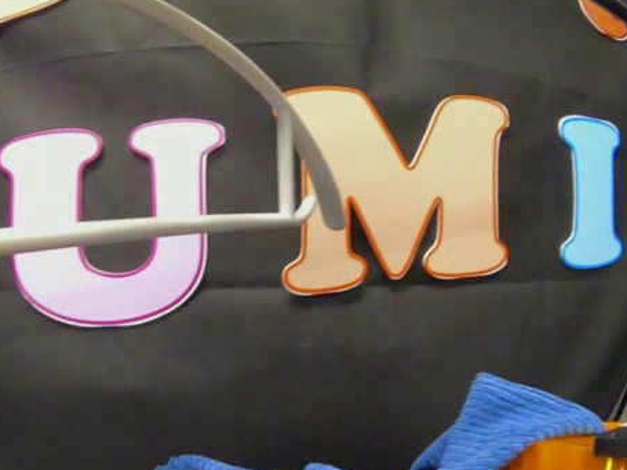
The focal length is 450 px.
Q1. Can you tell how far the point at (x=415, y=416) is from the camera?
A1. 56.6 cm.

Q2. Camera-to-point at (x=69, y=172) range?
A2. 49.5 cm.

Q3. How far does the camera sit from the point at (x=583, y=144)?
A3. 62.1 cm.

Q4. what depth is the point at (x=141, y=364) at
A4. 48.4 cm.

